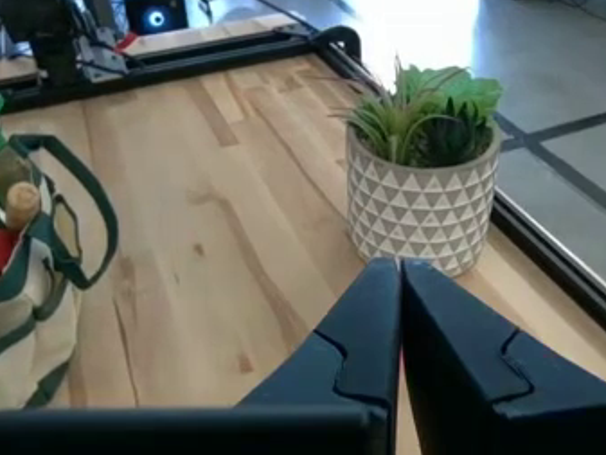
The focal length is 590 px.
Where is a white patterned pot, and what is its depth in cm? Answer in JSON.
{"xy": [418, 207], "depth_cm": 46.6}
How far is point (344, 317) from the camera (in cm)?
7.9
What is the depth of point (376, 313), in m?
0.080
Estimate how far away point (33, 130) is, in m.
0.731
